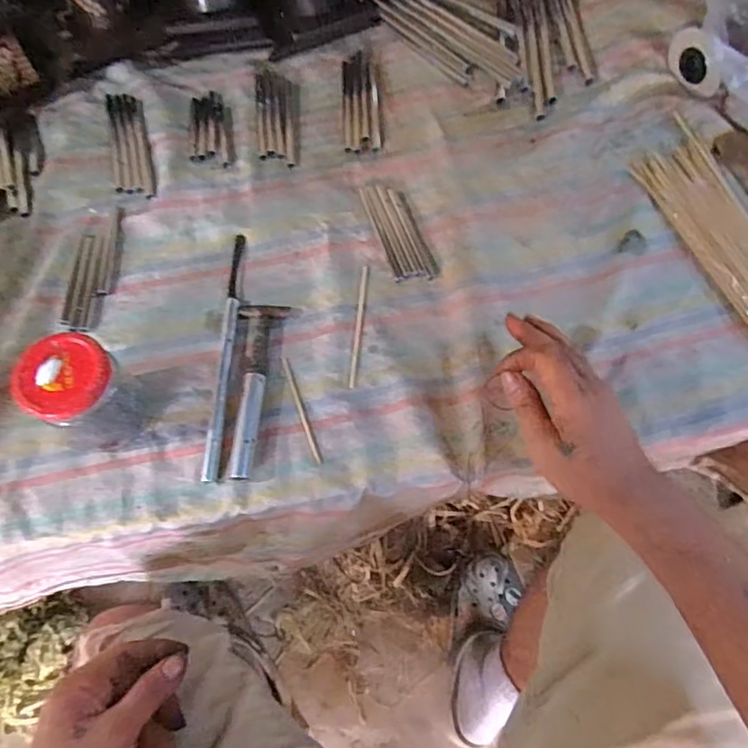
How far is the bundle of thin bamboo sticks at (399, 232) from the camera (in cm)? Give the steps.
Opposite edges: (376, 184), (420, 277)
True size ~ 10.1 cm
Apparent size = sqrt((420 - 376)**2 + (277 - 184)**2) = 103 px
Focal length ~ 570 px
Depth = focal length * true size / apparent size = 570 * 10.1 / 103 = 55.9 cm
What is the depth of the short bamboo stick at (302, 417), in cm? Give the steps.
Opposite edges: (284, 357), (319, 464)
True size ~ 9.7 cm
Apparent size = sqrt((319 - 284)**2 + (464 - 357)**2) = 113 px
Depth = focal length * true size / apparent size = 570 * 9.7 / 113 = 48.9 cm
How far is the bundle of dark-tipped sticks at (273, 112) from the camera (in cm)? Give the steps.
Opposite edges: (272, 70), (277, 159)
True size ~ 9.6 cm
Apparent size = sqrt((277 - 272)**2 + (159 - 70)**2) = 89 px
Depth = focal length * true size / apparent size = 570 * 9.6 / 89 = 61.5 cm
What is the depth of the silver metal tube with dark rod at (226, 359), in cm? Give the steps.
Opposite edges: (243, 235), (208, 483)
True size ~ 22.3 cm
Apparent size = sqrt((243 - 208)**2 + (483 - 235)**2) = 250 px
Depth = focal length * true size / apparent size = 570 * 22.3 / 250 = 50.8 cm
